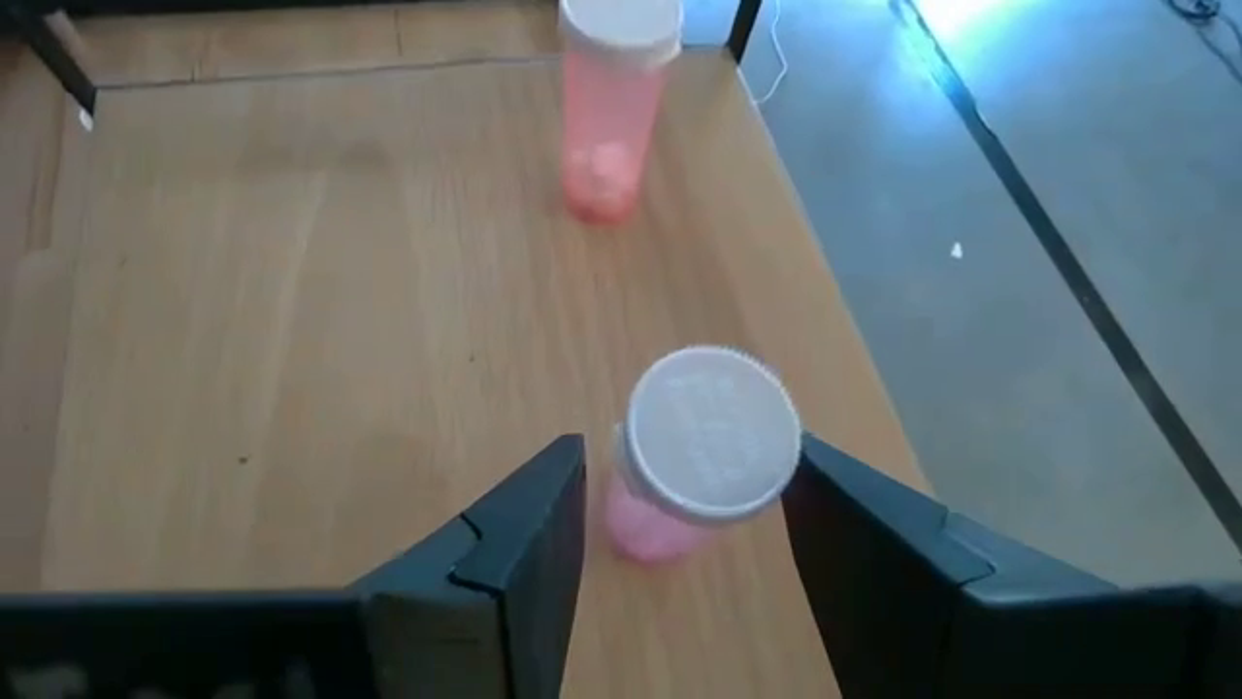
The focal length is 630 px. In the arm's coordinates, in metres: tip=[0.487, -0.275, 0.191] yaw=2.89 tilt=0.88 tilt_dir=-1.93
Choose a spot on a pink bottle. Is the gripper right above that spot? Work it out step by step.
Pink bottle: pixel (693, 476)
Where the gripper would land: (694, 457)
Gap right in the image ≈ -0.004 m
Gap up in the image ≈ -0.009 m
Image right, in the arm's axes = (cos(yaw), sin(yaw)) = (cos(2.89), sin(2.89)) = (-0.969, 0.249)
Image up, in the arm's axes = (-sin(yaw), cos(yaw)) = (-0.249, -0.969)
Move = gap right × image right + gap up × image up = -0.004 × (-0.969, 0.249) + (-0.009) × (-0.249, -0.969) = (0.006, 0.008) m
New position = tip + move = (0.487, -0.275) + (0.006, 0.008) = (0.493, -0.267) m
Length of the move = √(0.006² + 0.008²) = 0.010 m
Lined up (within 0.02 m)? 0.010 < 0.02, so yes
